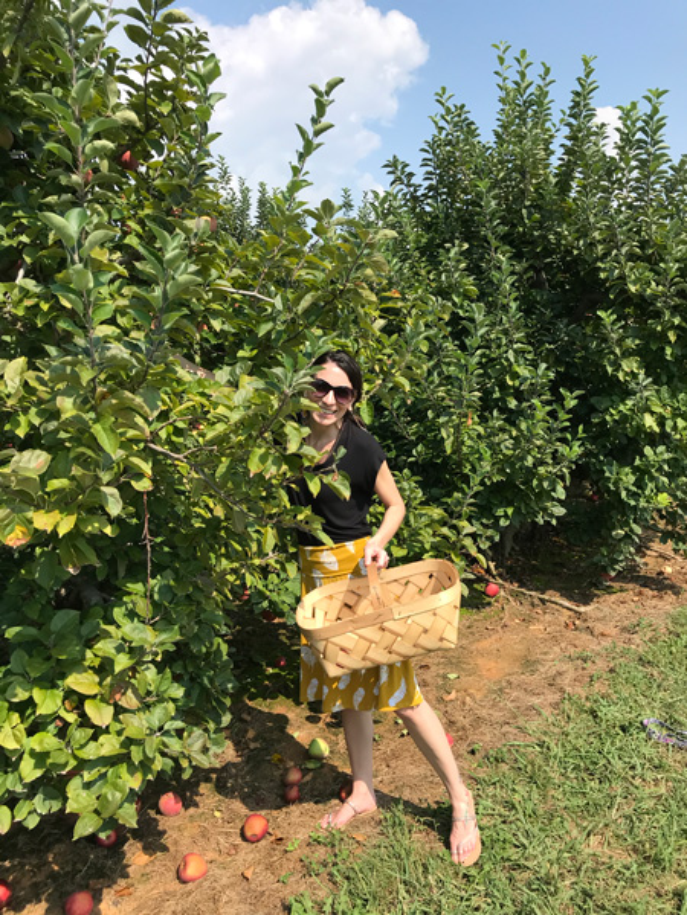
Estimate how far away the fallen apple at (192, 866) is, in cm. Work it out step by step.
Endpoints: (192, 852), (192, 882)
Actual size ≈ 12.0 cm
Apparent size = 882 - 852 = 30 px
Focal length ≈ 630 px
Distance from the camera = focal length · actual size / apparent size = 630 · 12.0 / 30 = 252.0 cm
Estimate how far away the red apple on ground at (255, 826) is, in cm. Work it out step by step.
Endpoints: (255, 813), (255, 842)
Actual size ≈ 12.6 cm
Apparent size = 842 - 813 = 29 px
Distance from the camera = focal length · actual size / apparent size = 630 · 12.6 / 29 = 273.7 cm
